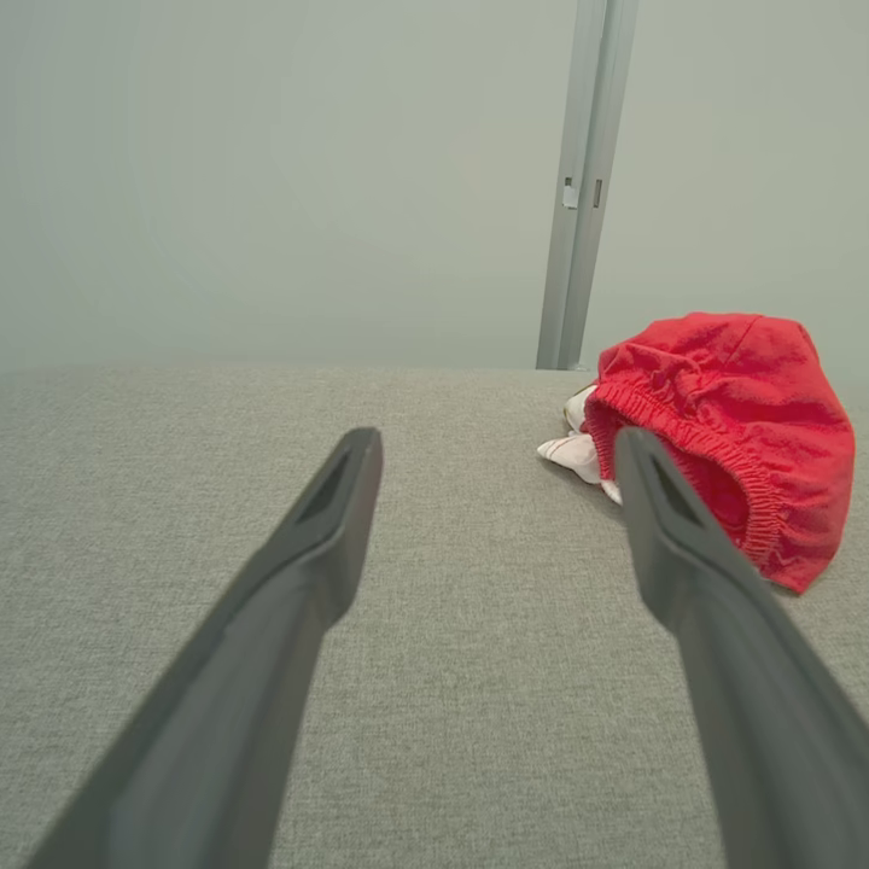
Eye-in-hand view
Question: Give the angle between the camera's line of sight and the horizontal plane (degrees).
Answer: 33°.

